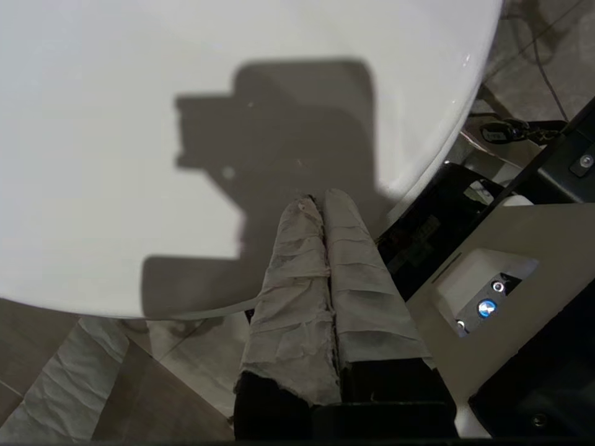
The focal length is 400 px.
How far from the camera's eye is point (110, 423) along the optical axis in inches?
25.97

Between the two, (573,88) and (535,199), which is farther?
(573,88)

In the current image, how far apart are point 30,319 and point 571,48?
3.730 feet

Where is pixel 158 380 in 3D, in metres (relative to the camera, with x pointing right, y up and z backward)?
(-0.302, -0.340, -0.851)

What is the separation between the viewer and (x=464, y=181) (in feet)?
1.97

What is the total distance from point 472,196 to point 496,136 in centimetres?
11.0

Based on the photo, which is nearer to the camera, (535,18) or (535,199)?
(535,199)

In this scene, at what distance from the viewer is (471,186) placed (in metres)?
0.59

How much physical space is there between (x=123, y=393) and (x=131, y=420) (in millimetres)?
53

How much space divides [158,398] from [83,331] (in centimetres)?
27.7

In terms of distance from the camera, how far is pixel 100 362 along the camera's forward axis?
609 millimetres

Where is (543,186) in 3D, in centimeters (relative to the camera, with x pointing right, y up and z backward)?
(24.9, 3.7, -41.9)

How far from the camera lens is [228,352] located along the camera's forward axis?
914 millimetres

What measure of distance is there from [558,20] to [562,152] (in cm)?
55.6

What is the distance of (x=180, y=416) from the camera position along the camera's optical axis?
831mm

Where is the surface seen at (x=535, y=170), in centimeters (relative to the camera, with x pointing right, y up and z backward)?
(24.1, 5.3, -41.9)

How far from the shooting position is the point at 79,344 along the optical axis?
0.59 metres

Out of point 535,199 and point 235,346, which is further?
point 235,346

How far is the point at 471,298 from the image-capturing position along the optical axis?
1.367ft

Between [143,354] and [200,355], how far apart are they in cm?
12.3

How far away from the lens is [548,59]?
2.678 ft
